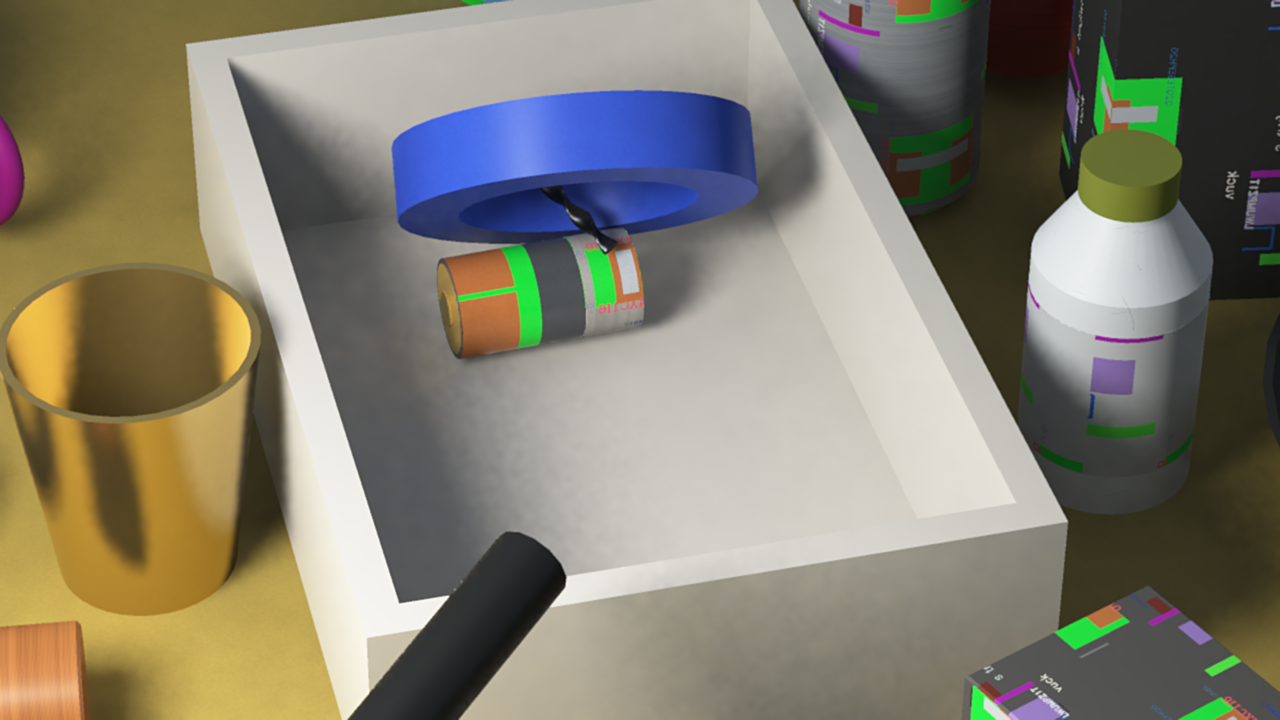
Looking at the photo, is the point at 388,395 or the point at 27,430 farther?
the point at 388,395

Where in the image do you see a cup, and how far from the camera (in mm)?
[143, 475], 1157 mm

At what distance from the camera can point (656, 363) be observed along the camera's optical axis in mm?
1295

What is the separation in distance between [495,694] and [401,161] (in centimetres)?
21.2

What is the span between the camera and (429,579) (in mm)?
1210

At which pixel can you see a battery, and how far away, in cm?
[539, 293], 128.0 cm

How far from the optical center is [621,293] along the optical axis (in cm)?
128.7

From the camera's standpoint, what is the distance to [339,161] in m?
1.340

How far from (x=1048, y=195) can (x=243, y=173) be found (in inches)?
11.46

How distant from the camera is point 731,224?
1.355 m

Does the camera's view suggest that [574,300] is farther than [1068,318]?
Yes

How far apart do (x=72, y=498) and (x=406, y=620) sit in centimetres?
13.5

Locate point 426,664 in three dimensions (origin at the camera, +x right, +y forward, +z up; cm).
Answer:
(-5.4, 101.1, -7.7)

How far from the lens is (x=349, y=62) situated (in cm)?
131.7

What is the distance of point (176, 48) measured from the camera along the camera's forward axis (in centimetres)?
144.4

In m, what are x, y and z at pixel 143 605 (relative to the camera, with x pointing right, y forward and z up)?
(-0.148, 1.197, -0.073)

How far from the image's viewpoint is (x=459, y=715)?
1.016m

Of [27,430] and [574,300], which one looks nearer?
[27,430]

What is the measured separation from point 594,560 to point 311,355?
11.0cm
